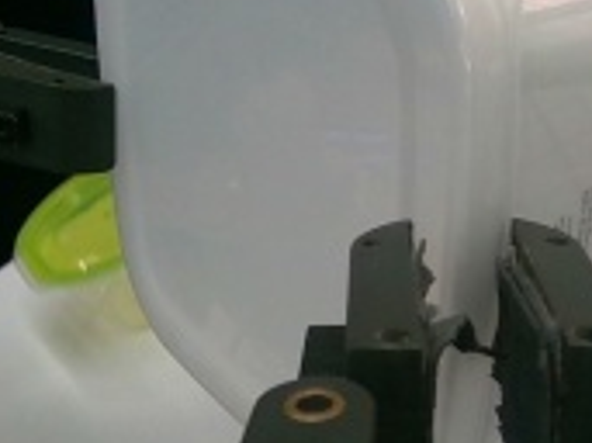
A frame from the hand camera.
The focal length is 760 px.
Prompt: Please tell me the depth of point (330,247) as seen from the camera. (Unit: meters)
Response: 0.16 meters.

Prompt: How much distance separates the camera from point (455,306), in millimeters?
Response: It's about 108 millimeters away.

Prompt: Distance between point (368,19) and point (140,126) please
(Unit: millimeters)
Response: approx 96 millimeters

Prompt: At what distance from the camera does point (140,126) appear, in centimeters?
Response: That's 20 centimeters.

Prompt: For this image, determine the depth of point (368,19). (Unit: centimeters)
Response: Point (368,19) sits about 12 centimeters away.

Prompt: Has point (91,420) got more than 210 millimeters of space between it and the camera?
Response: Yes

